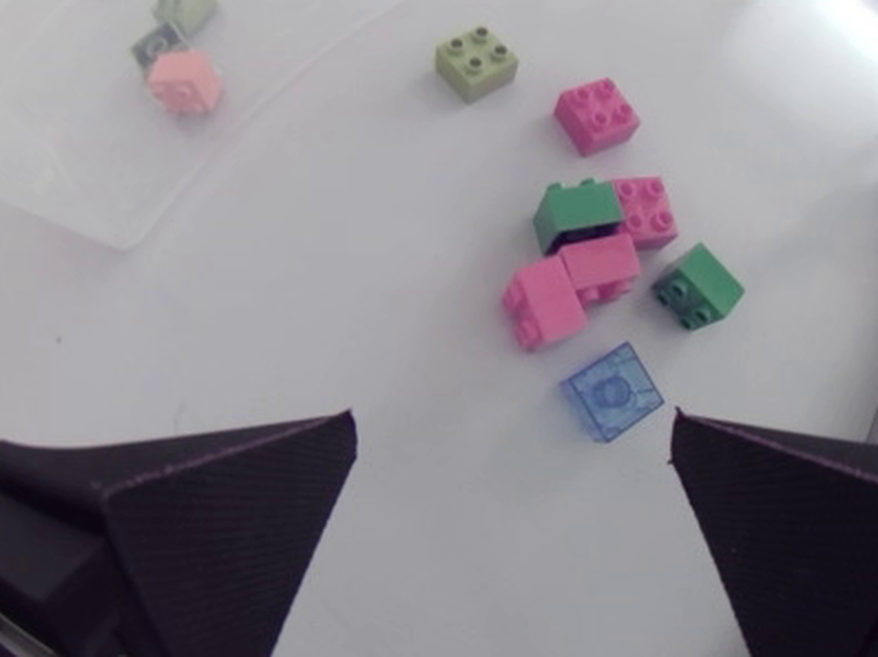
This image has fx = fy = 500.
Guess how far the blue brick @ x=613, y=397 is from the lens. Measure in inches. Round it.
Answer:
Roughly 8 in from the viewpoint.
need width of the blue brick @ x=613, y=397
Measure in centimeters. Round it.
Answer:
Just about 3 cm.
